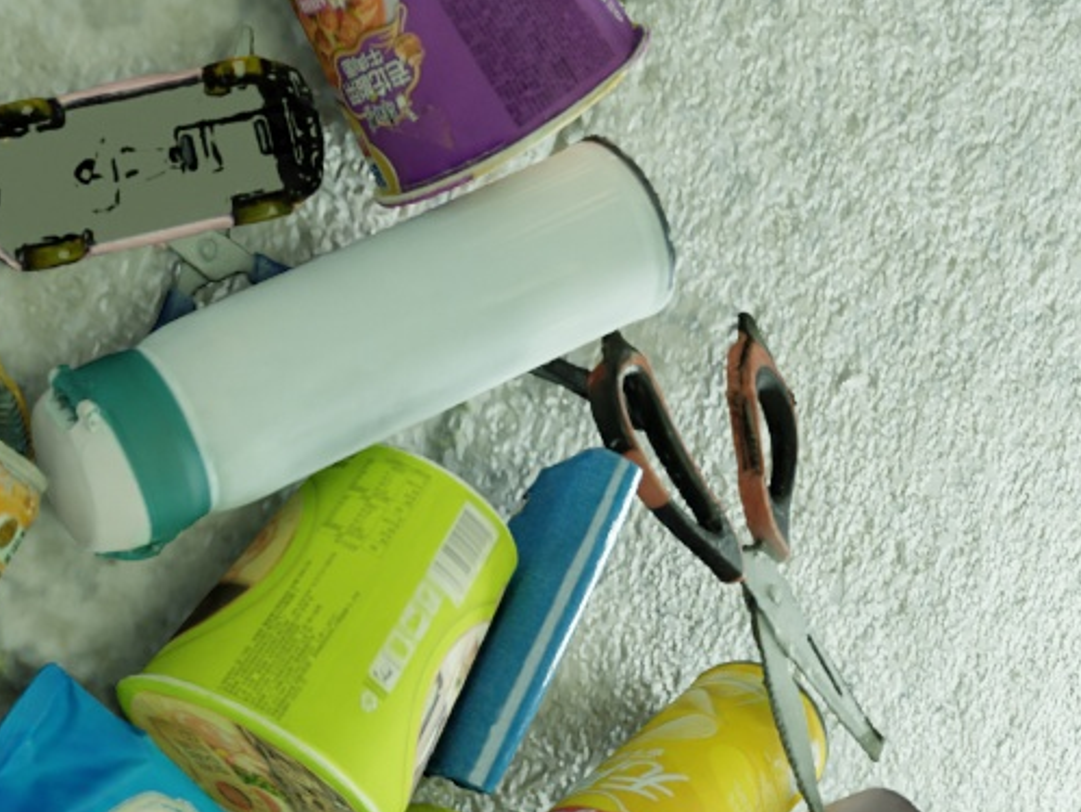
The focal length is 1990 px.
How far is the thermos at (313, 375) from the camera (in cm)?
67.2
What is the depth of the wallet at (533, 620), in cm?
75.2
